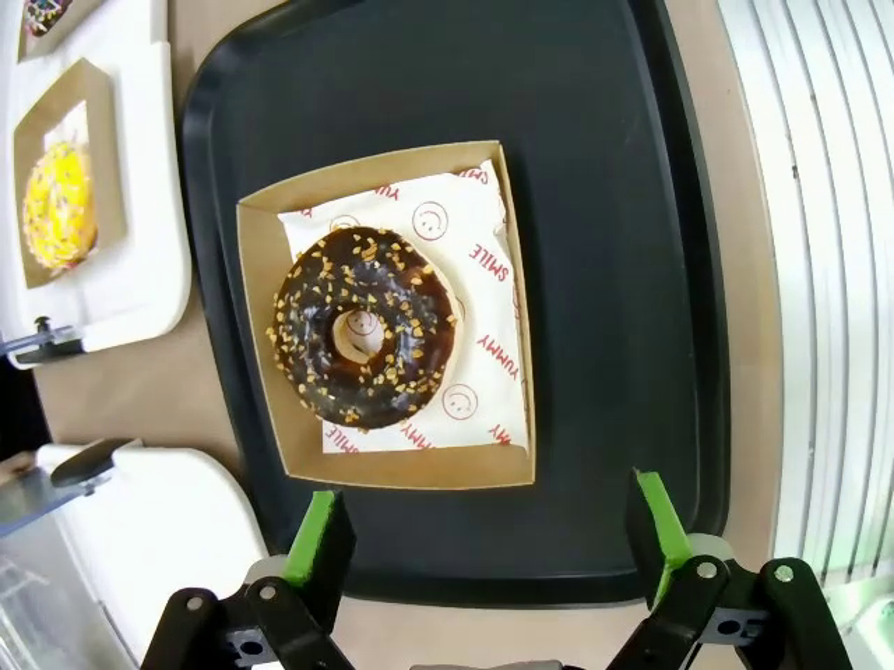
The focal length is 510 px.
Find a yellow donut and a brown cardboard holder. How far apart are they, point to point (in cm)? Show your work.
Yellow donut: pixel (57, 208), depth ≈ 27.0 cm
Brown cardboard holder: pixel (482, 466), depth ≈ 23.8 cm
Difference in the image plane ≈ 32.6 cm
Depth difference = 27.0 - 23.8 = 3.2 cm
Distance = √(difference in the image plane² + depth difference²) = √(32.6² + 3.2²) = 32.8 cm
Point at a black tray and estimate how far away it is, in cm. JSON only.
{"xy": [324, 83], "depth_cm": 24.0}
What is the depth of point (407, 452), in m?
0.257
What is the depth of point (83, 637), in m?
0.377
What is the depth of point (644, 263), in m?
0.216
